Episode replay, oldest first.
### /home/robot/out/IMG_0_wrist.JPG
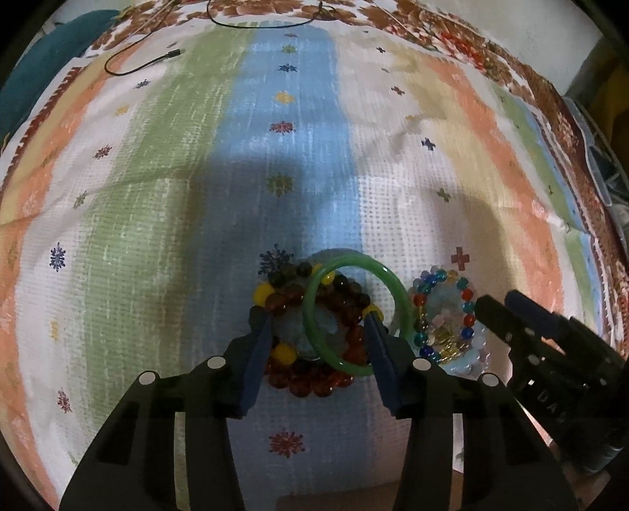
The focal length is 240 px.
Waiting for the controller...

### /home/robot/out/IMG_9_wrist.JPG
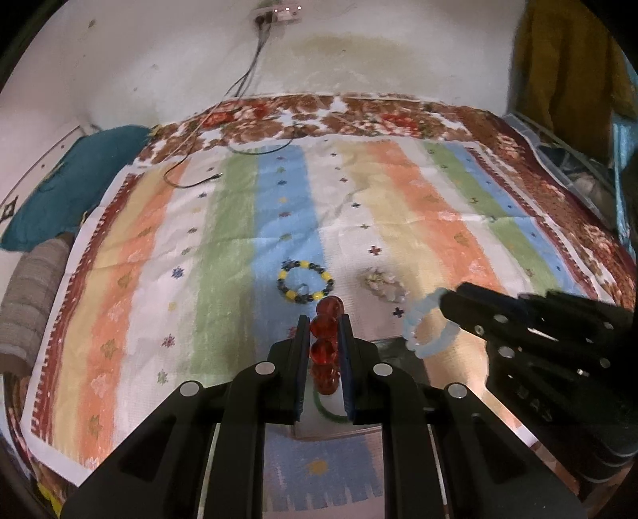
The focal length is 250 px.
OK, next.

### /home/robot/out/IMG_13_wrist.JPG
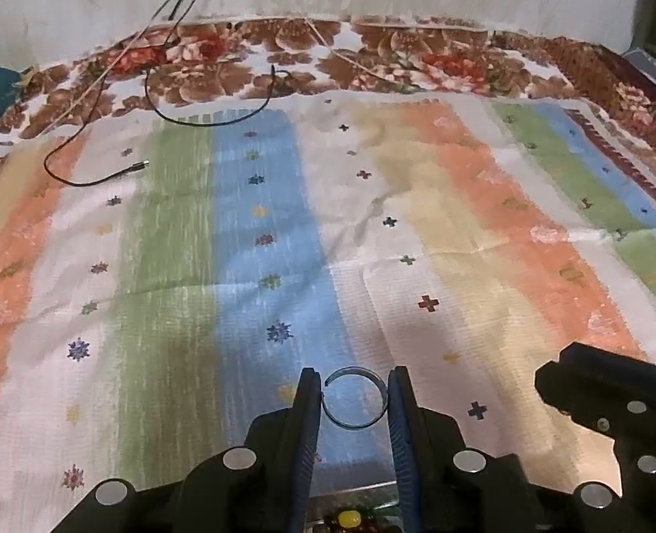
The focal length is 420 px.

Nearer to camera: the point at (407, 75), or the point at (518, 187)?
Of the point at (518, 187) and the point at (407, 75), the one nearer the lens is the point at (518, 187).
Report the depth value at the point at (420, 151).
The point at (420, 151) lies at roughly 23.0 inches from the camera.
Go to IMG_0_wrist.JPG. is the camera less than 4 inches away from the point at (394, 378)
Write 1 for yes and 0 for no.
1
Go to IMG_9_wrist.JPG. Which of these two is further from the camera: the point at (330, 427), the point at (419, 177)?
Between the point at (419, 177) and the point at (330, 427), the one that lies farther from the camera is the point at (419, 177).
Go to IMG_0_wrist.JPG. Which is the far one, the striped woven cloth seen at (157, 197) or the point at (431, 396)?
Of the striped woven cloth seen at (157, 197) and the point at (431, 396), the one with the larger depth is the striped woven cloth seen at (157, 197).
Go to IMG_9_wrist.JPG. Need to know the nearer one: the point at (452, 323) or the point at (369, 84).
In the depth comparison of the point at (452, 323) and the point at (369, 84), the closer one is the point at (452, 323).
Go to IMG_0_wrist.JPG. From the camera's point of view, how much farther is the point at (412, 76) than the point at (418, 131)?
Along the depth axis, the point at (412, 76) lies beyond the point at (418, 131) by 2.1 inches.
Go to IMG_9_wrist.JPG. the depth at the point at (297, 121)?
The point at (297, 121) sits 29.2 inches from the camera.
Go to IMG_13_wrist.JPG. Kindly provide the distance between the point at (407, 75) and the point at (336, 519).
The direct distance between the point at (407, 75) and the point at (336, 519) works out to 30.8 inches.
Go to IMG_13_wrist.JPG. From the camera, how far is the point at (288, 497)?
Looking through the camera, the point at (288, 497) is about 2.7 inches away.
